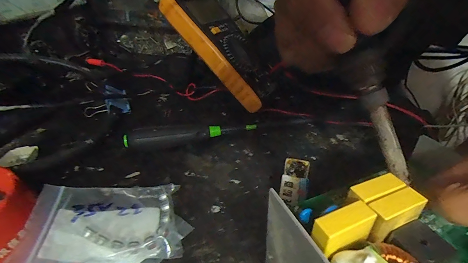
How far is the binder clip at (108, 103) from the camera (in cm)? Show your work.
Edges: (83, 111), (130, 106)
True size ≈ 6.1 cm
Size in pixels = sqrt((130 - 83)^2 + (111 - 106)^2) = 47 px
Focal length ≈ 240 px
Distance = focal length * true size / size in pixels = 240 * 6.1 / 47 = 31.1 cm
